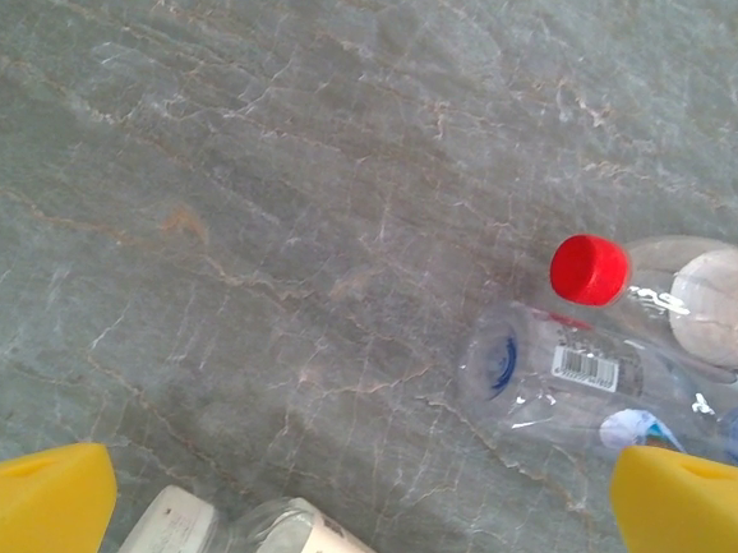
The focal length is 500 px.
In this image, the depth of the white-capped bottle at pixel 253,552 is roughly 15.4 centimeters.
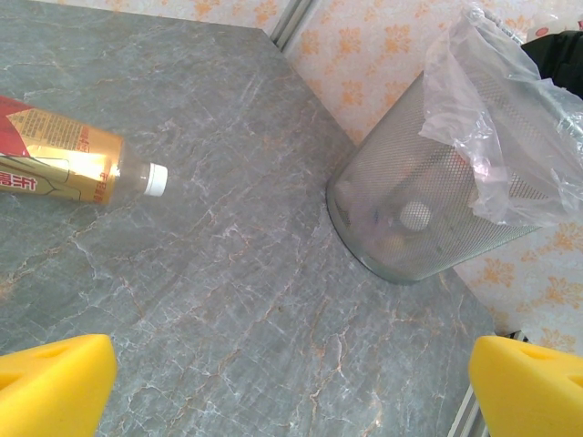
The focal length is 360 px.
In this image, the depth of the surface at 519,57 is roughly 29.8 centimeters.
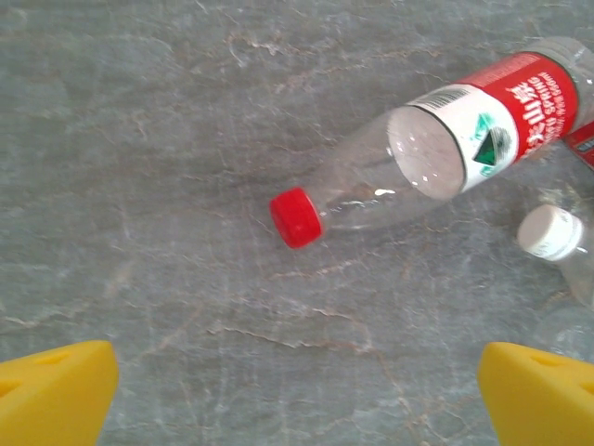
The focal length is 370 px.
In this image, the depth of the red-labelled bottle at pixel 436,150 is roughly 19.5 centimeters.
